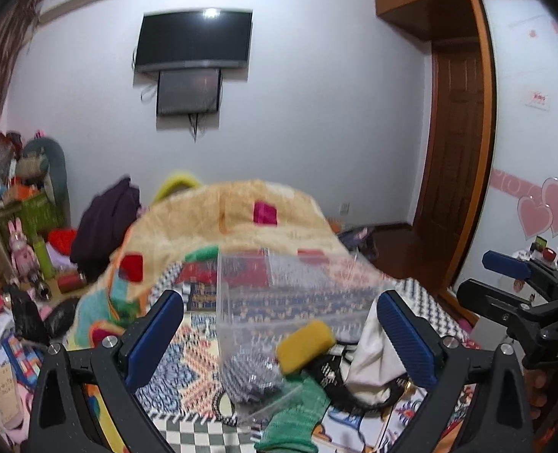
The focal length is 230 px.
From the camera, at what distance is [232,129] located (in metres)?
1.419

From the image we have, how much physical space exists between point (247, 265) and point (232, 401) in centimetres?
22.1

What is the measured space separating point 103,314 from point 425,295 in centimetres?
74.5

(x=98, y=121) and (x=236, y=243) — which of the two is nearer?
(x=236, y=243)

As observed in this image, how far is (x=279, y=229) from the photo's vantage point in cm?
76.0

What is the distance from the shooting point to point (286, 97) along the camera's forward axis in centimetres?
142.9

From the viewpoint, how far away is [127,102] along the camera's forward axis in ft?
3.663

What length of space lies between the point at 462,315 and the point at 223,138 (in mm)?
1879

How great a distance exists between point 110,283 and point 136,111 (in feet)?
3.964

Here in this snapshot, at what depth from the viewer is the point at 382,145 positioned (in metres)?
1.796

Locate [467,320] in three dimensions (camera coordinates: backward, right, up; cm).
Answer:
(-94.7, 109.4, -55.0)

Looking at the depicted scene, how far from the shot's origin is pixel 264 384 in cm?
18.7

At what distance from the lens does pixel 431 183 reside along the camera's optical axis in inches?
74.00

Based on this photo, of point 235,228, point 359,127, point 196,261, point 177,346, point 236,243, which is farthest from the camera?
point 359,127

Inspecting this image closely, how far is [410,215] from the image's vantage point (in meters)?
2.196

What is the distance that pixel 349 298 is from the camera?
400 mm

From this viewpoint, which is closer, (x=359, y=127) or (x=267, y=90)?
(x=267, y=90)

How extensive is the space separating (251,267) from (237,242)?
0.809 feet

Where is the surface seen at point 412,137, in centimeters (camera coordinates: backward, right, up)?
(-186.0, 127.1, 84.9)

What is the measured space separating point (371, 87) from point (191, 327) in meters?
1.997

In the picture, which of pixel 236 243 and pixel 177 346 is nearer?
pixel 177 346

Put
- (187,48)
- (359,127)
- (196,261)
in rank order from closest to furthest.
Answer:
(196,261) < (187,48) < (359,127)

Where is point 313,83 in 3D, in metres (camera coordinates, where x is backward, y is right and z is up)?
(-1.431, 0.245, 1.024)
